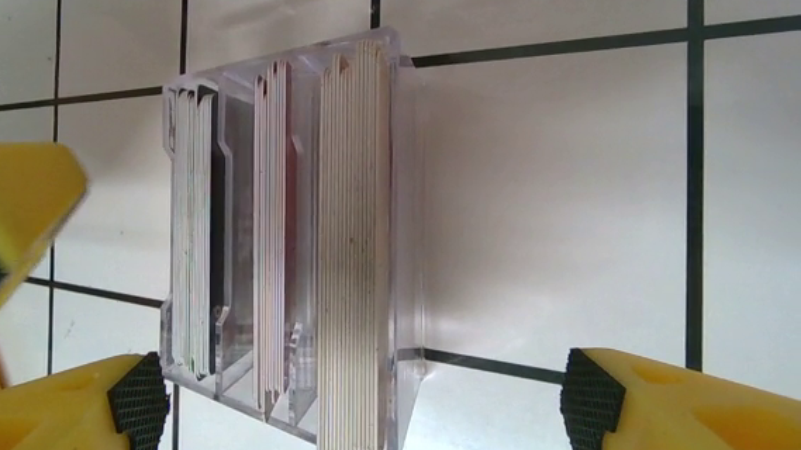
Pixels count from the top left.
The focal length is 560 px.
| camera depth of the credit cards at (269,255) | 149 millimetres. |
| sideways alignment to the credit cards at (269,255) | 24 millimetres to the left. |
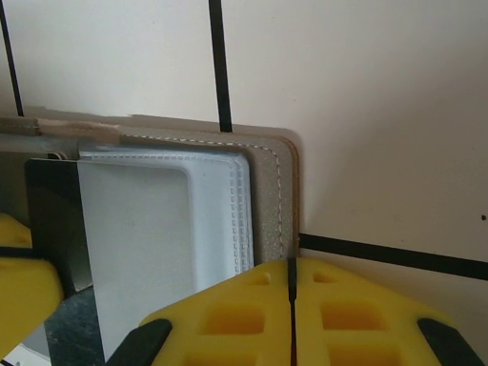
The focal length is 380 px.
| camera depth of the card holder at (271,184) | 92 millimetres. |
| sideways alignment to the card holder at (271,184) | 5 millimetres to the left. |
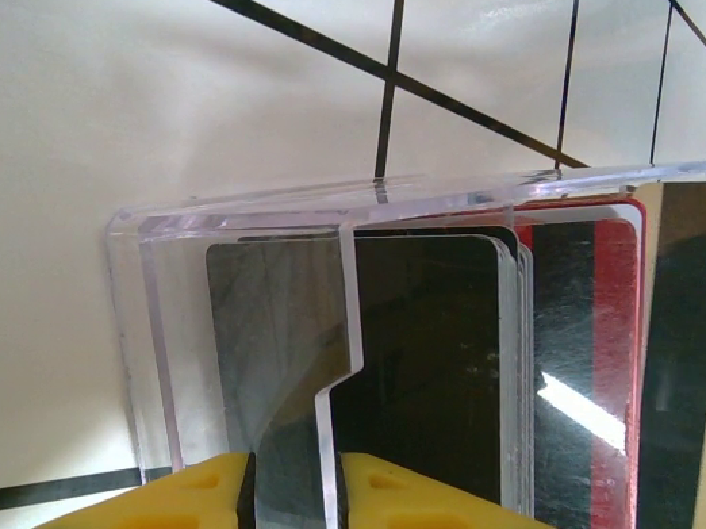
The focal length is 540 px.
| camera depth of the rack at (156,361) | 107 millimetres. |
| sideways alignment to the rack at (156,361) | 27 millimetres to the left. |
